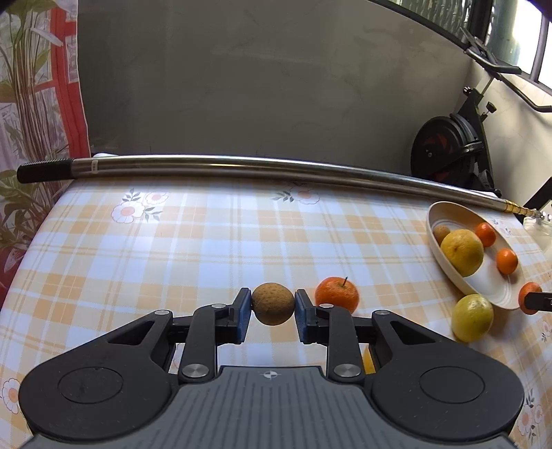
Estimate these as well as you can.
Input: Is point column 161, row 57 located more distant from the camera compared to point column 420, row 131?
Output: No.
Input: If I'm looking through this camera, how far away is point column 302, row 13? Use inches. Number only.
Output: 33.4
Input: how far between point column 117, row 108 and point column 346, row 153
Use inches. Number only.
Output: 50.9
